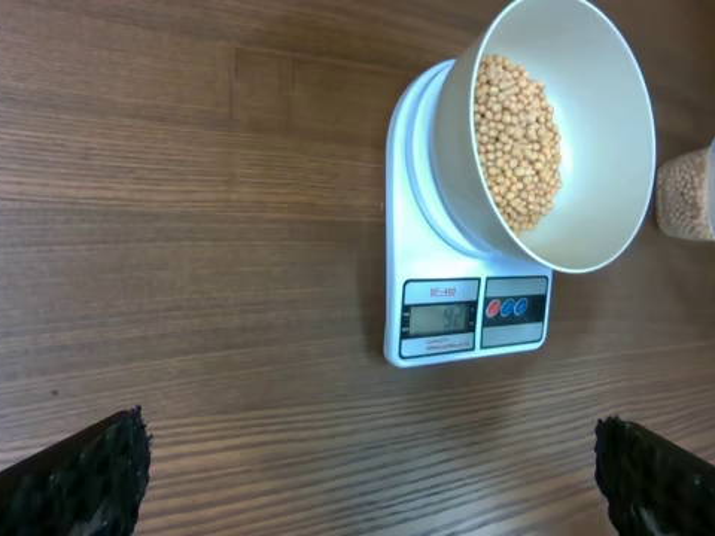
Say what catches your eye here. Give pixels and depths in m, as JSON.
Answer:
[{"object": "bowl", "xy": [605, 142], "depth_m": 0.340}]

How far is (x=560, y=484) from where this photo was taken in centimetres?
42.2

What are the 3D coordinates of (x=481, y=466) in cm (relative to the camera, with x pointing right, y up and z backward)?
(10.0, -15.9, -38.0)

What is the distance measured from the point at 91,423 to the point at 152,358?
0.04 meters

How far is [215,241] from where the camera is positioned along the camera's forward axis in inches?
11.36

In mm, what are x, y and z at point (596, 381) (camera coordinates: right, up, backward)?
(226, -108, -443)

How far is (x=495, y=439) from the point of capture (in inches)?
15.21

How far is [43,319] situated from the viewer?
0.25 metres

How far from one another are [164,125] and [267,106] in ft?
0.20

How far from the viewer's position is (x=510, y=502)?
394 mm

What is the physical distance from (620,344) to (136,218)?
0.43 metres

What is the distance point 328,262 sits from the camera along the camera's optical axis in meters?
0.32

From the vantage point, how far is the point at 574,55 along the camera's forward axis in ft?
1.05

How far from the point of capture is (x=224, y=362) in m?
0.29

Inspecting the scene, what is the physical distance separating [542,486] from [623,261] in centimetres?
22.6

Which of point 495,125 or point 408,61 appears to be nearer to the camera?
point 495,125

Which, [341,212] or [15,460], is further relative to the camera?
[341,212]

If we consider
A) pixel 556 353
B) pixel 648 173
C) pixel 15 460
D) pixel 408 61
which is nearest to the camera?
pixel 15 460
